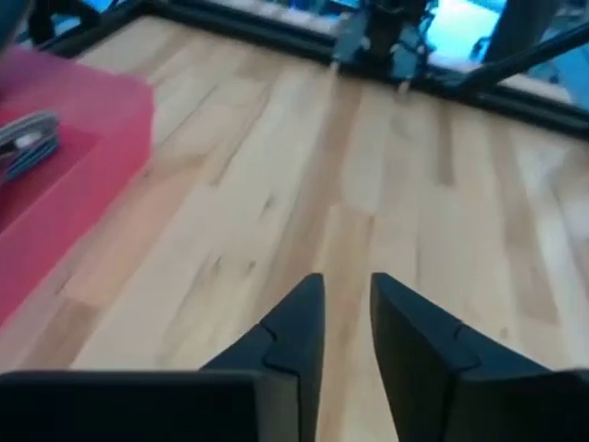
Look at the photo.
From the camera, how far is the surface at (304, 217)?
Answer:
Depth: 367 mm.
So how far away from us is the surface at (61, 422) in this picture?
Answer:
It's roughly 37 mm from the lens.
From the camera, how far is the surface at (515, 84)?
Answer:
The camera is 622 mm from the surface at (515, 84).
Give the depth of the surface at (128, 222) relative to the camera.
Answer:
Close to 333 mm.
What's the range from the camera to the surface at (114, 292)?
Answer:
288 mm from the camera.
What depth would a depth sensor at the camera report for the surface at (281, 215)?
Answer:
365 mm.
